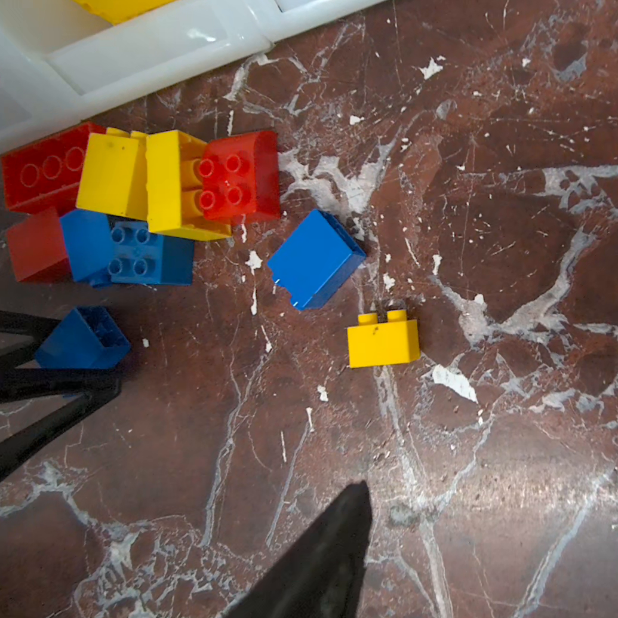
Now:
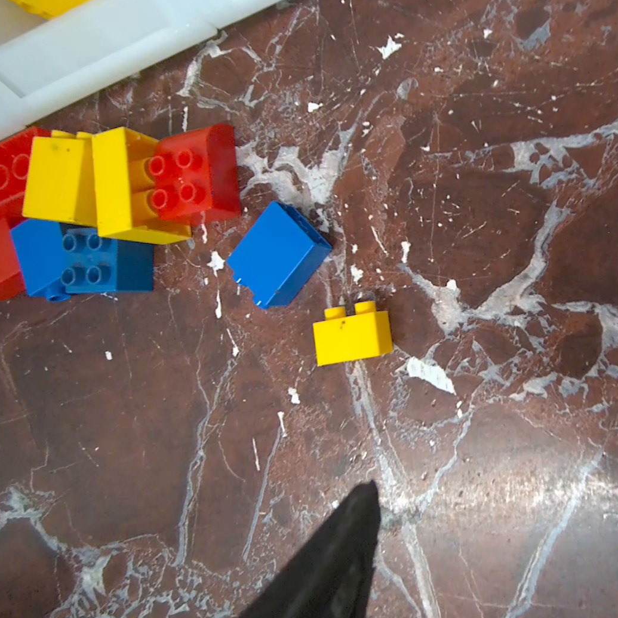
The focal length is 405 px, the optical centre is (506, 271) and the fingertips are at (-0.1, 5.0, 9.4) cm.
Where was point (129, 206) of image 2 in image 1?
[180, 206]
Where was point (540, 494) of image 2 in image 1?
[553, 502]
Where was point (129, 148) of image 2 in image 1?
[182, 150]
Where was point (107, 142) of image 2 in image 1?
[161, 143]
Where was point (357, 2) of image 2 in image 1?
[402, 22]
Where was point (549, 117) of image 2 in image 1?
[581, 147]
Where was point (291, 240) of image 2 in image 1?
[330, 247]
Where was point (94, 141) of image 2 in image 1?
[148, 141]
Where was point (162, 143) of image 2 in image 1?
[210, 145]
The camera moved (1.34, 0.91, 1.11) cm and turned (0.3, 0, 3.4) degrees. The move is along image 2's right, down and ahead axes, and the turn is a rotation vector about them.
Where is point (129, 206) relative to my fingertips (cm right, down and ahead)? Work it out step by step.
In image 1: (180, 206)
Lens distortion: small
Corrected for the turn = (180, 206) rotated by (-0.3, 0, -3.4) degrees = (177, 228)
Shift in x = 177 - 129 = 48 px
Pixels from centre = 177 - 506 = -329 px
Depth = (focal length * move right - pixels from centre * move ahead) / shift = (405 * 1.34 - (-329) * 1.11) / 48 = (542.7 - (-365.19)) / 48 = 907.89 / 48 = 18.9 cm
Right of the camera ~ -17.6 cm
Down from the camera ~ -2.8 cm
Offset = (right, down, depth) - fingertips = (-17.6, -2.8, 18.9) - (-0.1, 5.0, 9.4) = (-17.5, -7.8, 9.5) cm
Between the fingers? no
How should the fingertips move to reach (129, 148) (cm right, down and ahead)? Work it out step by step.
In image 1: (182, 150)
Lens distortion: small
Corrected for the turn = (182, 150) rotated by (-0.3, 0, -3.4) degrees = (176, 172)
Shift in x = 176 - 129 = 47 px
Pixels from centre = 176 - 506 = -330 px
Depth = (focal length * move right - pixels from centre * move ahead) / shift = (405 * 1.34 - (-330) * 1.11) / 47 = (542.7 - (-366.3)) / 47 = 909 / 47 = 19.3 cm
Right of the camera ~ -18.0 cm
Down from the camera ~ -5.5 cm
Offset = (right, down, depth) - fingertips = (-18.0, -5.5, 19.3) - (-0.1, 5.0, 9.4) = (-17.9, -10.5, 9.9) cm
Between the fingers? no
